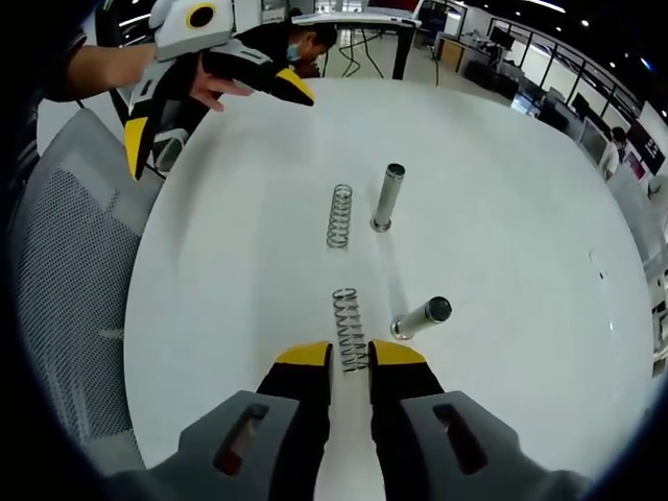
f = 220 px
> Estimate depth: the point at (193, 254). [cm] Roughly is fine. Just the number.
15
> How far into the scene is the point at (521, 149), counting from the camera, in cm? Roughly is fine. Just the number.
27
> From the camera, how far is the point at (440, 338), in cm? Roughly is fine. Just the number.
13
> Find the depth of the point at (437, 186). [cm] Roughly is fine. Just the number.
20
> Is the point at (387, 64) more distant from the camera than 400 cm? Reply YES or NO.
NO
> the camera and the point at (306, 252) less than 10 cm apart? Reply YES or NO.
NO
